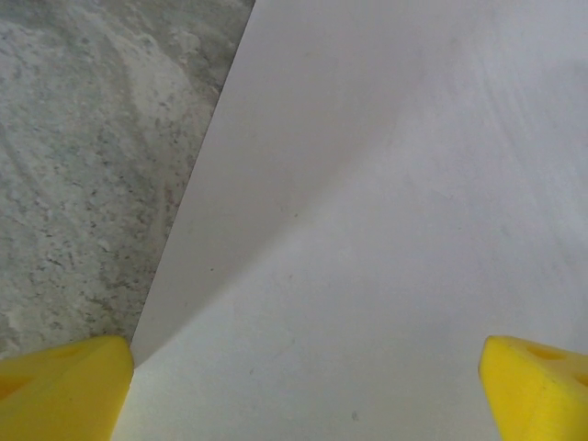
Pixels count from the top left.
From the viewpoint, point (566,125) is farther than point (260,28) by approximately 5.7 centimeters.
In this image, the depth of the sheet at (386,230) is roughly 12.2 centimeters.
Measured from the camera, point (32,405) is 6.2 centimeters away.
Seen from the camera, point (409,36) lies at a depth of 11.5 centimeters.
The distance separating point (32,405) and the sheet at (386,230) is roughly 10.1 centimeters.
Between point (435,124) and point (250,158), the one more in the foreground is point (250,158).
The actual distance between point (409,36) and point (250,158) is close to 6.6 centimeters.
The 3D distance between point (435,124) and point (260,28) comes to 6.7 centimeters.
